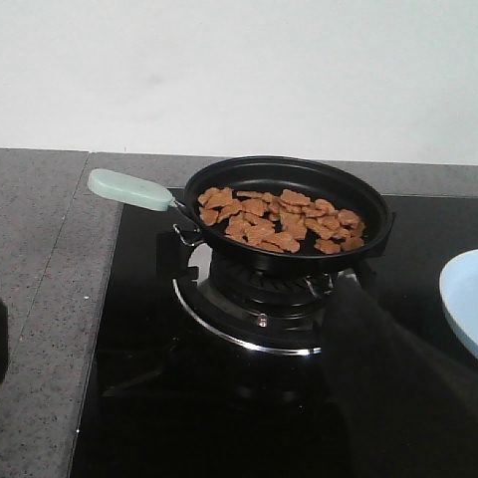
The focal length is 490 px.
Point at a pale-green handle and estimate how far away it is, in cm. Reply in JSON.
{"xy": [113, 184], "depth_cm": 35.4}
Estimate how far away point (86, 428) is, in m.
0.316
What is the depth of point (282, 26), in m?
0.584
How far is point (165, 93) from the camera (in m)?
0.628
